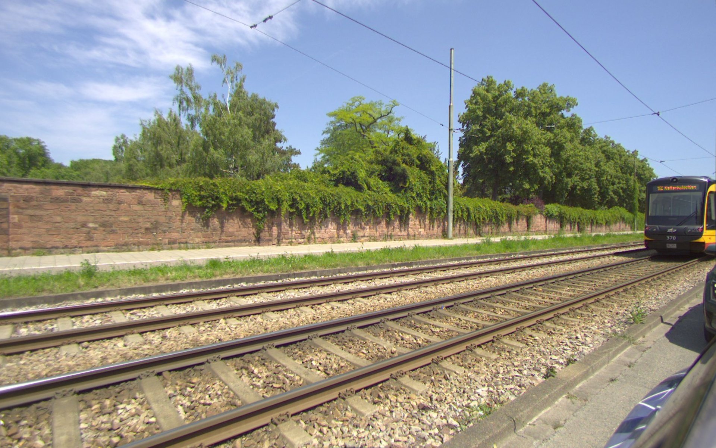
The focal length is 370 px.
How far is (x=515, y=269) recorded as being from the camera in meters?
11.4

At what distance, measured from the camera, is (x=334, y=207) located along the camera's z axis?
17.3m

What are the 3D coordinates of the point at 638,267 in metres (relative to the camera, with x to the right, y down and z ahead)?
(10.11, 1.61, 13.12)

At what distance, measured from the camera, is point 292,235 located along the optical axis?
1590 cm

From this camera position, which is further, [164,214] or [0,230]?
[164,214]

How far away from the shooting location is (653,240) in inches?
653

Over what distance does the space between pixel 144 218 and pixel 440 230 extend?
16.7m

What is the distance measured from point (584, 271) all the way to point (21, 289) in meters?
13.3

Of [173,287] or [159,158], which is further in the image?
[159,158]

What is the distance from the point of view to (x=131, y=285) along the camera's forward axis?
22.9 feet

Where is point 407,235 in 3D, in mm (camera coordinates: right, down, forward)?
(3099, 846, 21193)

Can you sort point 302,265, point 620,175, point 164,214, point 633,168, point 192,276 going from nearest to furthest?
1. point 192,276
2. point 302,265
3. point 164,214
4. point 620,175
5. point 633,168

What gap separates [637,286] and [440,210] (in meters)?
14.5

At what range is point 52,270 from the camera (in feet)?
27.1

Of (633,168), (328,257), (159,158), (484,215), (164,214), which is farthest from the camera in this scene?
(633,168)

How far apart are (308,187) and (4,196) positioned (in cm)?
987

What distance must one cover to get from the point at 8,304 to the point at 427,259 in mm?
10272

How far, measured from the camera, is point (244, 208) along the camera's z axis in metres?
14.4

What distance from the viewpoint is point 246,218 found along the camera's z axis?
573 inches

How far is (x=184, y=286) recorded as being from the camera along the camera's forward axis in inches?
295

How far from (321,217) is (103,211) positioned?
8.33 metres

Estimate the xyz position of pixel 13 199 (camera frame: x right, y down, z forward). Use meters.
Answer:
(-9.38, -0.53, 10.22)

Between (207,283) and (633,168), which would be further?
(633,168)
